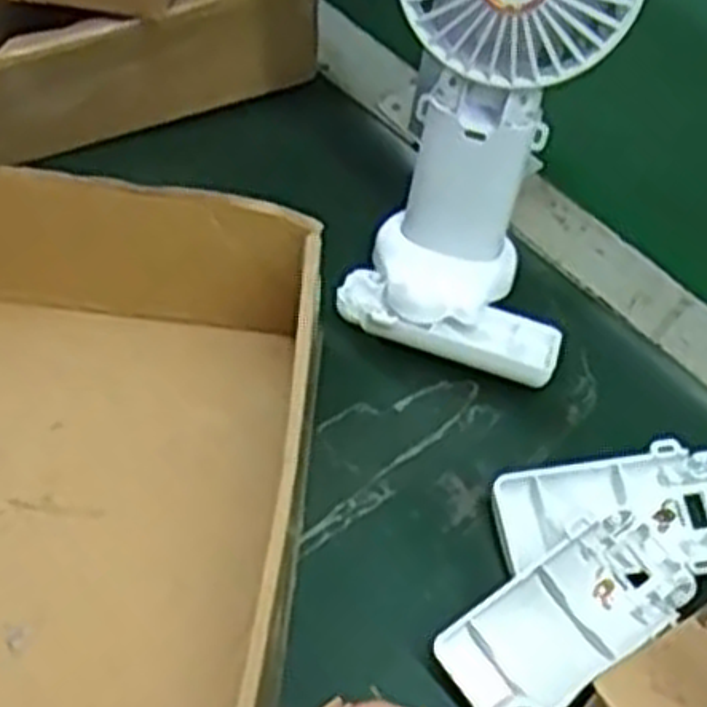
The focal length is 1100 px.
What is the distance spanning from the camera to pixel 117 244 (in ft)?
1.521

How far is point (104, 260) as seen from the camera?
0.471 metres

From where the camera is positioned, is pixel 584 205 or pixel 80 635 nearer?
pixel 80 635

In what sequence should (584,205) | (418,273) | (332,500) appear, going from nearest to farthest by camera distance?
1. (332,500)
2. (418,273)
3. (584,205)

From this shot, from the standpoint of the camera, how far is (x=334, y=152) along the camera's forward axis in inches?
24.50

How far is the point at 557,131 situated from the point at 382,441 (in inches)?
7.45

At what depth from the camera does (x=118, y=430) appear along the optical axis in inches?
17.48

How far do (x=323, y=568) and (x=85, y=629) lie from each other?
93mm

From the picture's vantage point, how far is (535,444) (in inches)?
18.20

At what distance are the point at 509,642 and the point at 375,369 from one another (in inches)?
5.19

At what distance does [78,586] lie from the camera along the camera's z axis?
1.327 feet

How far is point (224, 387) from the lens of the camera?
46.1 cm

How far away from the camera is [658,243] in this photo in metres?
0.590

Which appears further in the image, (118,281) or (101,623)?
(118,281)

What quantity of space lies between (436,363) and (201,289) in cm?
10.6

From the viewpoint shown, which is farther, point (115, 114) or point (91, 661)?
point (115, 114)

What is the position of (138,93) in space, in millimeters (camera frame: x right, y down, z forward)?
(-102, -123, 520)

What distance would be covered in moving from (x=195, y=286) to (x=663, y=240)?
0.256 metres

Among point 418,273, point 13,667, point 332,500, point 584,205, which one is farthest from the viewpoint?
point 584,205

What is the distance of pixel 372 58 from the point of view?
0.606m

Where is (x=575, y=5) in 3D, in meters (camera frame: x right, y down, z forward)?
(0.079, -0.124, 0.408)

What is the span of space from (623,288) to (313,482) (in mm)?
174

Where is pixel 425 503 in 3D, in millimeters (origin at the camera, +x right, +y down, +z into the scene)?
(28, 60, 442)
